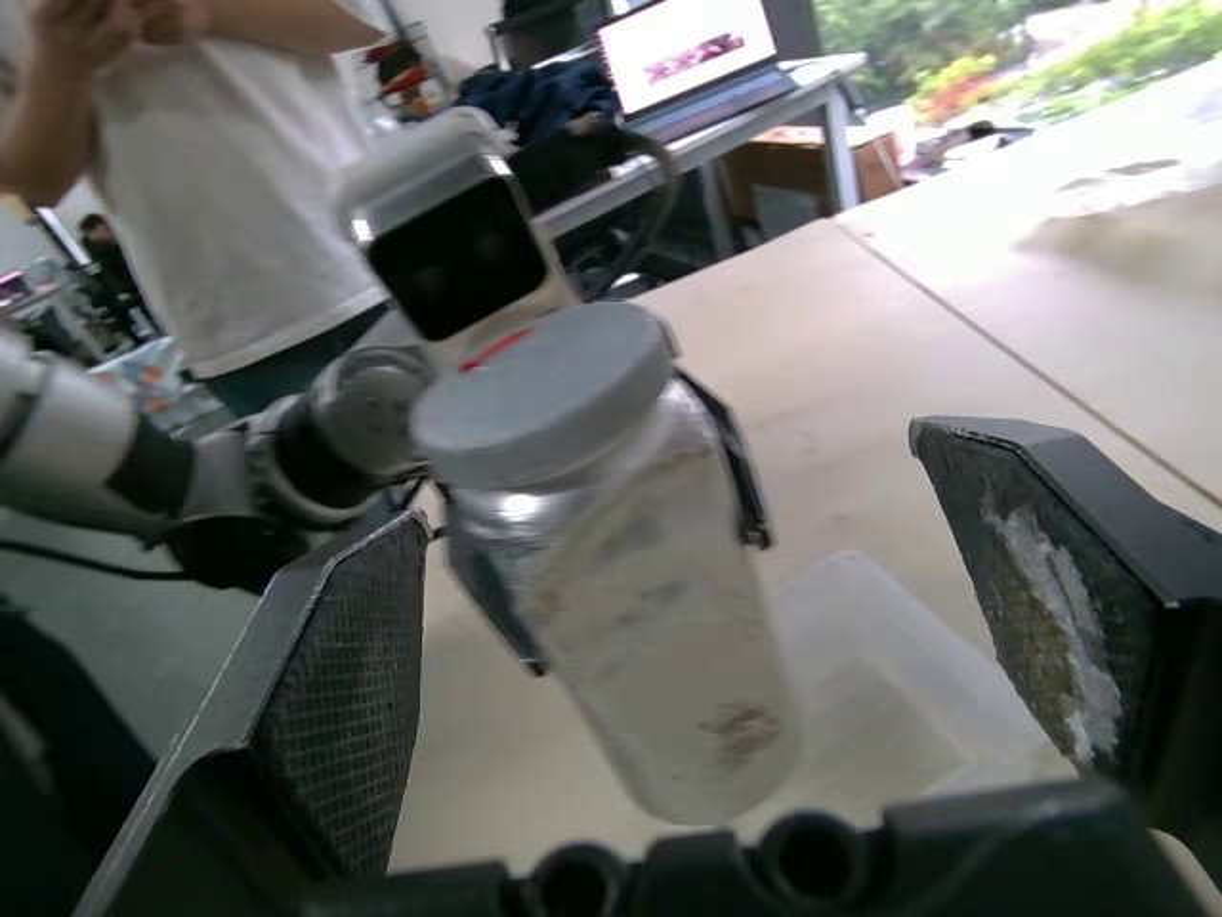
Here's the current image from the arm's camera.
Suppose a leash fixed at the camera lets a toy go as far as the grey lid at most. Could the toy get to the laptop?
No.
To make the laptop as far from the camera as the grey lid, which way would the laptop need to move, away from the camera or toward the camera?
Toward the camera.
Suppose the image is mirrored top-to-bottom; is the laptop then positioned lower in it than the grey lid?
Yes.
